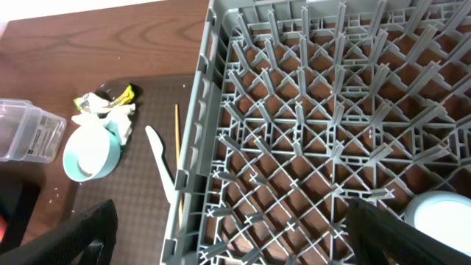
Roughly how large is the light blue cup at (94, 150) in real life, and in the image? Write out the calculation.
Actual size ≈ 12.2 cm
Edges: (63, 157), (119, 146)
Size in the image = √((119 − 63)² + (157 − 146)²) = 57 px
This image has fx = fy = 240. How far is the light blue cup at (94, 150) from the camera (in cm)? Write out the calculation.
Depth = focal length × actual size ÷ size in the image = 240 × 12.2 ÷ 57 = 51.4 cm
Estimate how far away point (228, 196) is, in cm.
41.0
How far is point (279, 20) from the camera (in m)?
0.46
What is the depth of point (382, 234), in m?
0.07
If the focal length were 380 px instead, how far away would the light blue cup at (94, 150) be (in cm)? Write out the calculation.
Depth = focal length × actual size ÷ size in the image = 380 × 12.2 ÷ 57 = 81.3 cm
